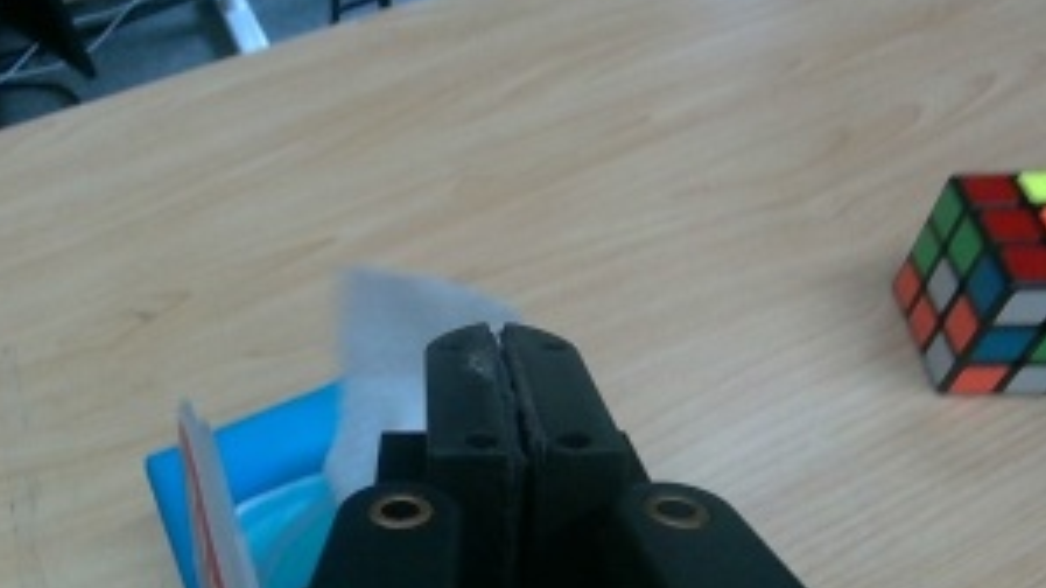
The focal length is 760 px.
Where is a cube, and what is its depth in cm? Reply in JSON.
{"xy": [1026, 285], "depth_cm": 23.0}
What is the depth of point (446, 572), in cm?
6.4
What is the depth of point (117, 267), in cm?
36.7
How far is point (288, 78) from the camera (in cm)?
45.6
